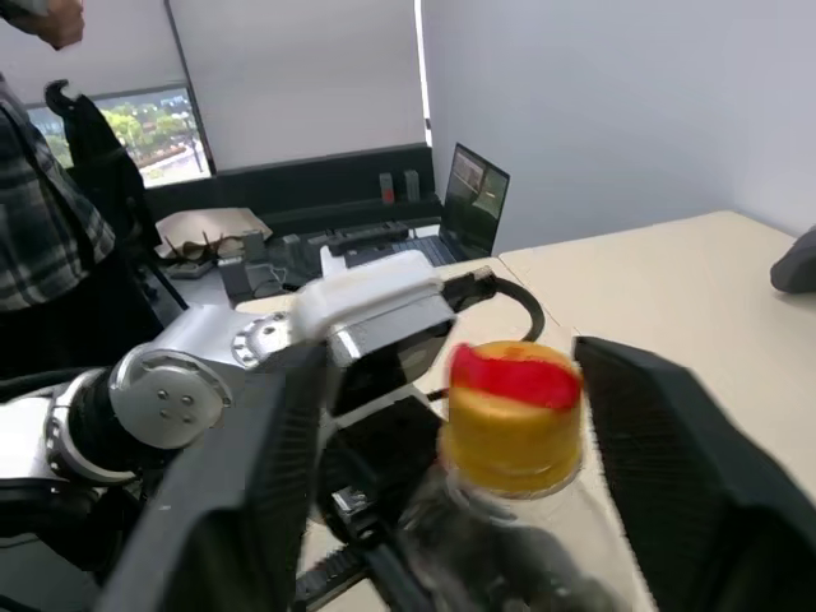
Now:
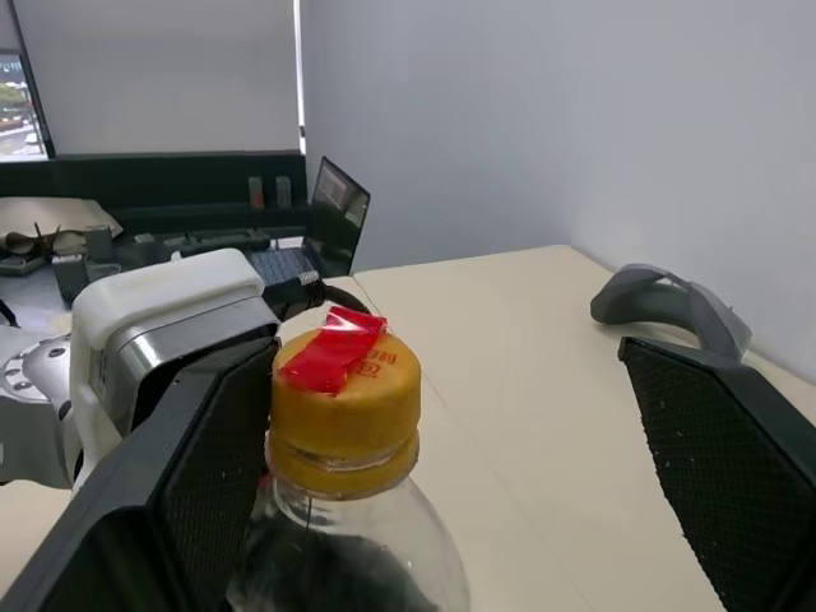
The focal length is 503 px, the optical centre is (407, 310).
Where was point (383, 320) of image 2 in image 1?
moved
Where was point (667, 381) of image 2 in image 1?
on the gripper
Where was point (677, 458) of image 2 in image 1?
on the gripper
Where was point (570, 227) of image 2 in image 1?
[735, 190]
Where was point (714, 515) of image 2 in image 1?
on the gripper
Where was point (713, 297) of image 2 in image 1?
out of view
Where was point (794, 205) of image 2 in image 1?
out of view
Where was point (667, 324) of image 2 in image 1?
out of view
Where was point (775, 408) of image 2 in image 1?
on the gripper
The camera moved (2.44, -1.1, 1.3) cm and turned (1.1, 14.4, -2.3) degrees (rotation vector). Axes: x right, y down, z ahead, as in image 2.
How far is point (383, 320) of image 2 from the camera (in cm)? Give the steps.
Same point in image 1: it moved, so can't triangulate
Depth ≈ 10.8 cm
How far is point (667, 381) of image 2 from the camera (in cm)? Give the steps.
Same point in image 1: it moves with the camera, so can't triangulate
Depth ≈ 8.6 cm
